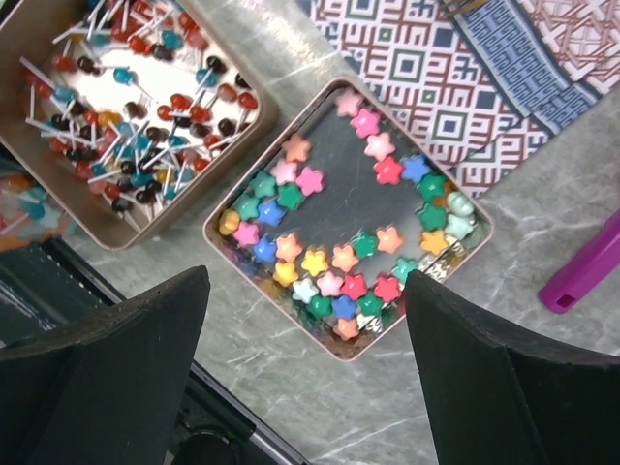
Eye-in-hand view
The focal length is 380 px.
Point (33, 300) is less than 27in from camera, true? yes
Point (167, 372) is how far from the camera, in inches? about 4.4in
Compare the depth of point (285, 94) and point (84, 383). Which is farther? point (285, 94)
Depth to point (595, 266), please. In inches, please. about 12.0in
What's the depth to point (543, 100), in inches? about 12.1in
